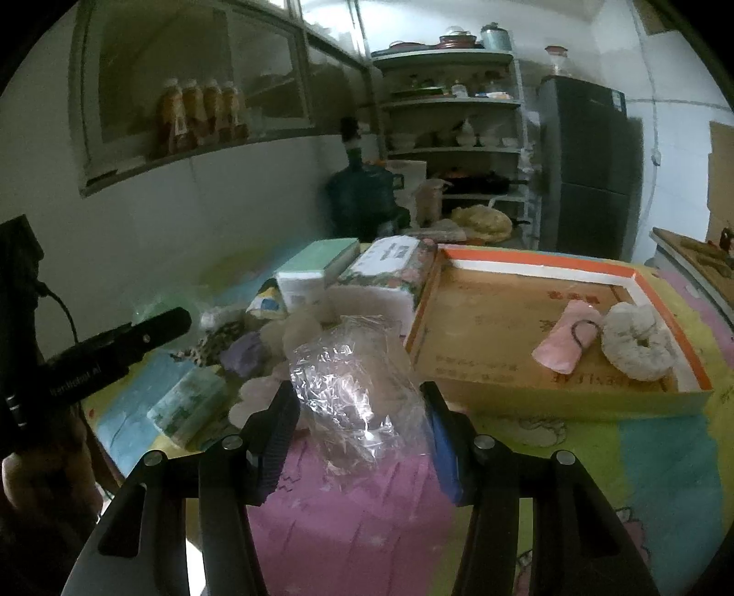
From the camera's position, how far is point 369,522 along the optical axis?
0.435ft

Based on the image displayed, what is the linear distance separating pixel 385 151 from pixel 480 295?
177.3 cm

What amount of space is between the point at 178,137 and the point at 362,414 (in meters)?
0.620

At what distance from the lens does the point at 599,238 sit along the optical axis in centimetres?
138.5

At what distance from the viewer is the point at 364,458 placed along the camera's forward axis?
9.2 centimetres

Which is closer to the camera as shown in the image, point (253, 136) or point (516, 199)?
point (253, 136)

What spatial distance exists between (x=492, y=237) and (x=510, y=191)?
3.063 feet

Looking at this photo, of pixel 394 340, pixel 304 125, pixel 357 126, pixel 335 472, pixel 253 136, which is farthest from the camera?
pixel 304 125

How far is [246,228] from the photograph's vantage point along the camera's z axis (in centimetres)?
65.5

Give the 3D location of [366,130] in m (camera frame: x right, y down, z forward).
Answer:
(0.029, -1.119, 1.476)

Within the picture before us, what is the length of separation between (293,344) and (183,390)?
11.4cm

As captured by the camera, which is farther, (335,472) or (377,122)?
(377,122)

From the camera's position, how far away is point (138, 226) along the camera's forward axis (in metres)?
0.370

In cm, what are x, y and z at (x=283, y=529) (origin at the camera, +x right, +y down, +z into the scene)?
(-4.8, 13.3, 13.2)

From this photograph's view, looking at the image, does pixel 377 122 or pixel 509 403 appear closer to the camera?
pixel 509 403

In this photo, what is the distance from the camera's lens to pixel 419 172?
1222 millimetres

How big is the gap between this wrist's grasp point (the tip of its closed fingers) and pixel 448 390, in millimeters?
80

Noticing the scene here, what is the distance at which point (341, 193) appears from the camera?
99.5cm

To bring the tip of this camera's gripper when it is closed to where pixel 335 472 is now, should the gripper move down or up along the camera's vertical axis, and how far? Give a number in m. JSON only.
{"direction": "down", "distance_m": 0.025}

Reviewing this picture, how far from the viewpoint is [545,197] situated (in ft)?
5.327

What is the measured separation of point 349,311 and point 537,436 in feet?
0.662

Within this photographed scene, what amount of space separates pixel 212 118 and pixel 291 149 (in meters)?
0.355

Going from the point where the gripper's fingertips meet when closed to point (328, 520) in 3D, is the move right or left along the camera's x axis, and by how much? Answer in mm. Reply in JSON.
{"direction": "left", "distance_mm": 21}

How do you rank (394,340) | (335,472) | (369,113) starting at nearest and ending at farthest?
(335,472) < (394,340) < (369,113)

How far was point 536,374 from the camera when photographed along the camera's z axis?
0.650ft

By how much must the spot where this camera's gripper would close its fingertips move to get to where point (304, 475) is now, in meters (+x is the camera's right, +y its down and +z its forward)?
(-0.040, 0.073, 0.037)

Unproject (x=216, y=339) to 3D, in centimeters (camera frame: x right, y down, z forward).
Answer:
(-15.3, 2.7, 27.1)
